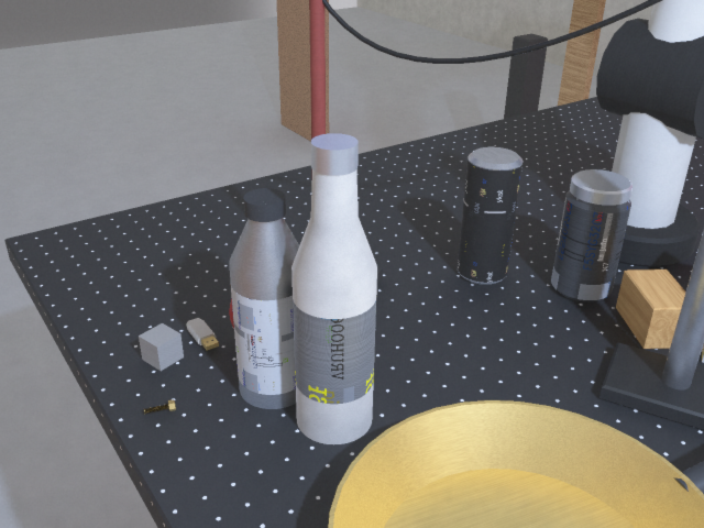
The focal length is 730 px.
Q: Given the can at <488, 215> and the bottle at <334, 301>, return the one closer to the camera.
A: The bottle.
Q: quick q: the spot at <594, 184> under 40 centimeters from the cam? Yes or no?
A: No.
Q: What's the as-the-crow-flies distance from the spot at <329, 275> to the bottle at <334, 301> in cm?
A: 1.9 centimeters.
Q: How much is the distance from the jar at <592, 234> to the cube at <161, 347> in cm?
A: 40.7 centimeters.
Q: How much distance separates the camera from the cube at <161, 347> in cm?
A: 61.9 centimeters.
